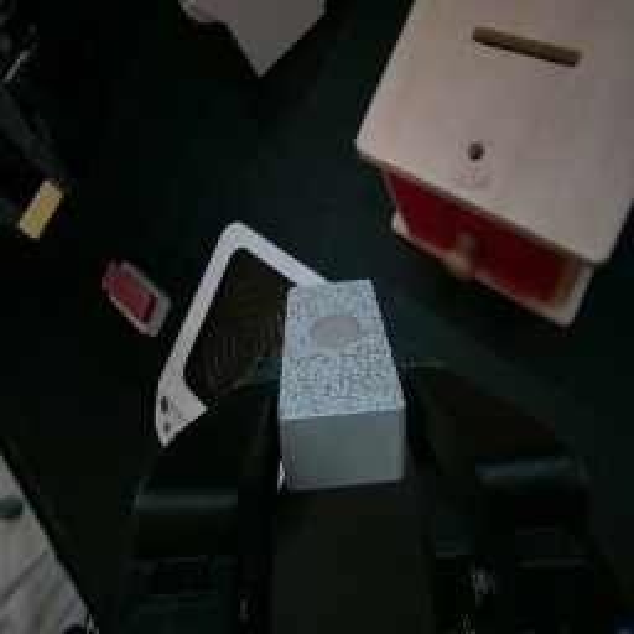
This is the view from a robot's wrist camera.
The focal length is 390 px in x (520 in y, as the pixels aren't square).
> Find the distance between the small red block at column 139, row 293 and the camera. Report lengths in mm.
428 mm
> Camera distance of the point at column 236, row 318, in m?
0.387 m
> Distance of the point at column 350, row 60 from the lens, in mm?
401 mm
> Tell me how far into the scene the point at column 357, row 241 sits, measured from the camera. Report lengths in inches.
14.0 in
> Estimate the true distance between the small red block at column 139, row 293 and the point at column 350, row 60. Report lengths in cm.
29.3 cm
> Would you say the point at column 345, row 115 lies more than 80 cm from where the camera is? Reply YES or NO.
NO
